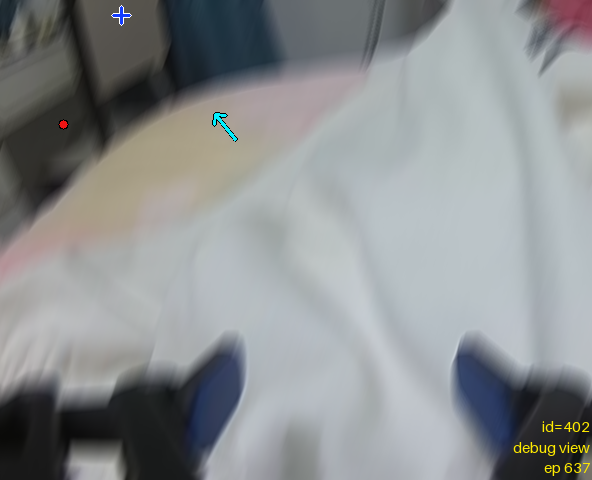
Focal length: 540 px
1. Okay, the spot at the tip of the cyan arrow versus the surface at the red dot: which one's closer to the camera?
the spot at the tip of the cyan arrow
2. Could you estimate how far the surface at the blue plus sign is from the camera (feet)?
approx. 4.3 ft
